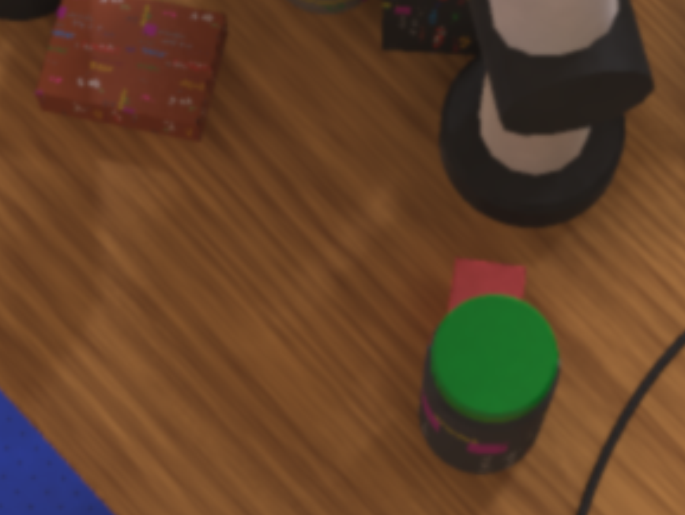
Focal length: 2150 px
the box at pixel (131, 62) depth estimate ... 1.23m
the surface at (607, 314) depth estimate ... 1.21m
the surface at (475, 437) depth estimate ... 1.09m
the surface at (465, 24) depth estimate ... 1.21m
the surface at (472, 407) depth estimate ... 1.06m
